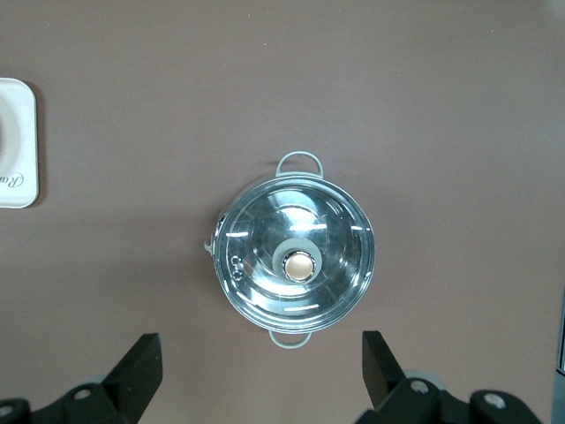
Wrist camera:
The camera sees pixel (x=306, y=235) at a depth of 60.4 cm.
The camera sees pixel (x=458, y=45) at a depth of 61.2 cm.
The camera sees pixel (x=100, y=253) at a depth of 62.2 cm.
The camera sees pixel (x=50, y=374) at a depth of 64.1 cm.
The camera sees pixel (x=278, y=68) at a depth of 60.1 cm.
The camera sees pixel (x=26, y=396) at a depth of 64.2 cm.
